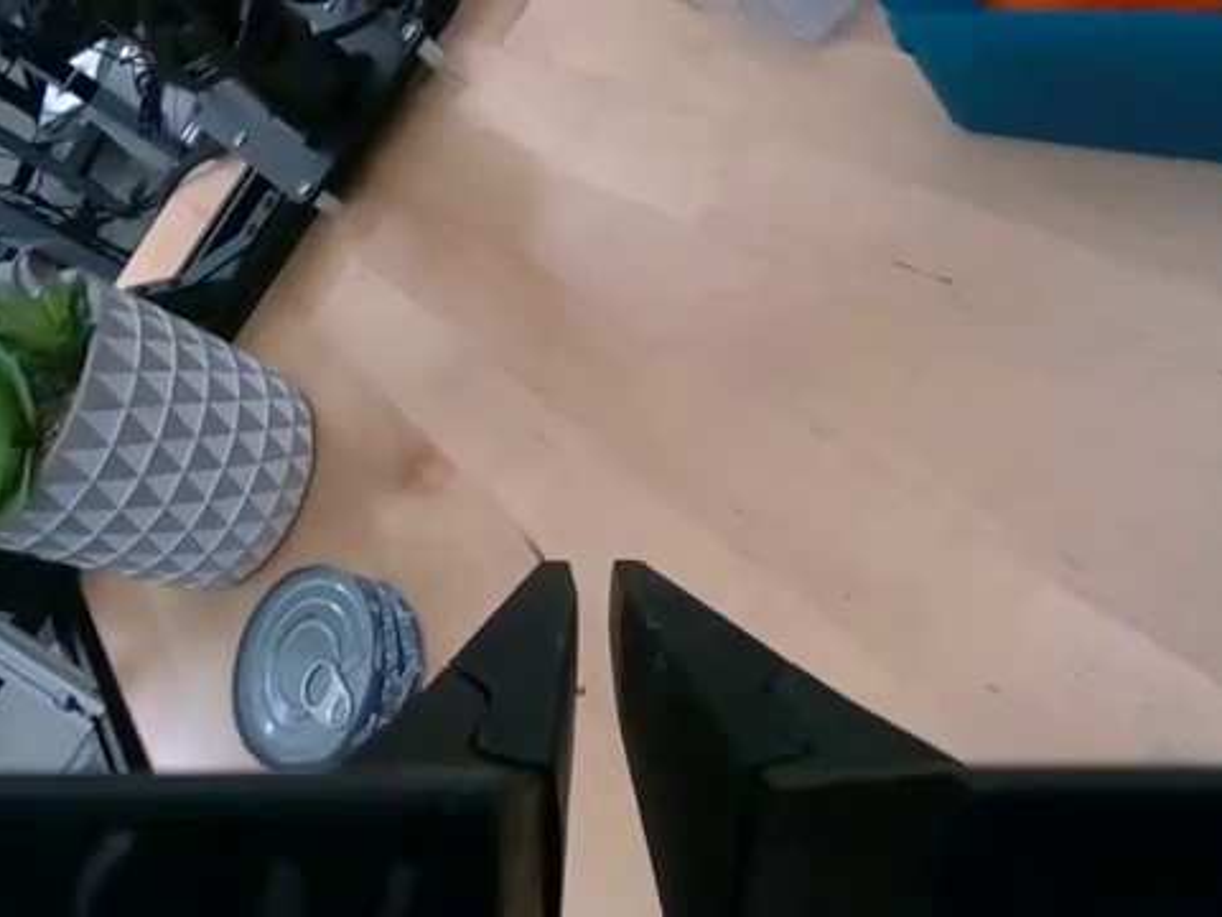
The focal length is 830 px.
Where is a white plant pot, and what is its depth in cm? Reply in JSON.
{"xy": [171, 485], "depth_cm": 37.0}
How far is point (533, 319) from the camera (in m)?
0.380
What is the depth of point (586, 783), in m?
0.292
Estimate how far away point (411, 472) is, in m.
0.394
